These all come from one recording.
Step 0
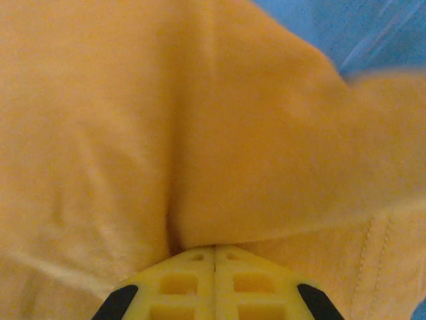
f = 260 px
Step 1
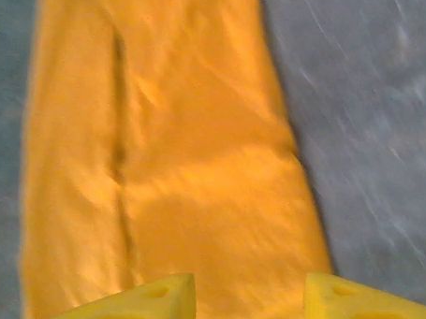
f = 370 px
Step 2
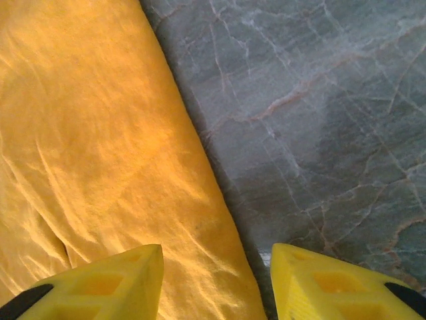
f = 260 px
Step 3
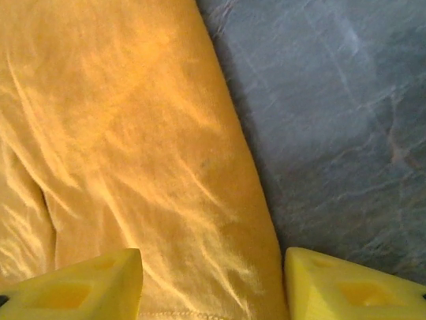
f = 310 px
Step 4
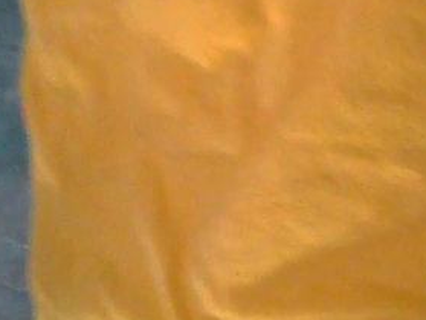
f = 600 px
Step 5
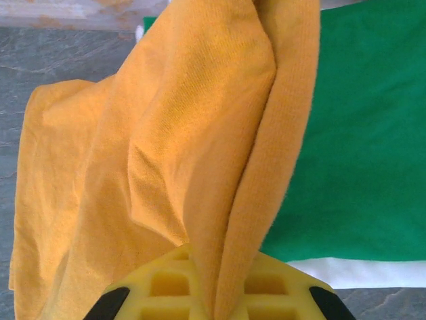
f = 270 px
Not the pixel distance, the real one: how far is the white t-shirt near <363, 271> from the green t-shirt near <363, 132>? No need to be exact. 4 inches
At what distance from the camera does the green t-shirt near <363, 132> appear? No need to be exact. 8 inches
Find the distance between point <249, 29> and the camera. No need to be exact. 3 inches
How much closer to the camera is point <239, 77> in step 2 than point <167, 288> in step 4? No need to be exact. 5 inches
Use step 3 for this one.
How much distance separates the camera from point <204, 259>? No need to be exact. 4 inches
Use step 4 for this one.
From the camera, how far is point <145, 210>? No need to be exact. 9 inches
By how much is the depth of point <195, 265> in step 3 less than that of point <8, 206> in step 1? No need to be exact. 10 inches
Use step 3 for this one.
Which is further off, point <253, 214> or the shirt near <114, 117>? the shirt near <114, 117>
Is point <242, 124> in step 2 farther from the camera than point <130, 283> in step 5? yep
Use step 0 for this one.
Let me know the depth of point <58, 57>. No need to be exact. 3 inches
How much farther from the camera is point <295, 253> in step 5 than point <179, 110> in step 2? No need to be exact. 4 inches
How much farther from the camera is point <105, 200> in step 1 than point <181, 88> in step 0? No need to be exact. 7 inches
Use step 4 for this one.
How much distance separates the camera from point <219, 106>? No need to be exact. 8 inches
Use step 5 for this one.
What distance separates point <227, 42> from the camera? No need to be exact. 3 inches
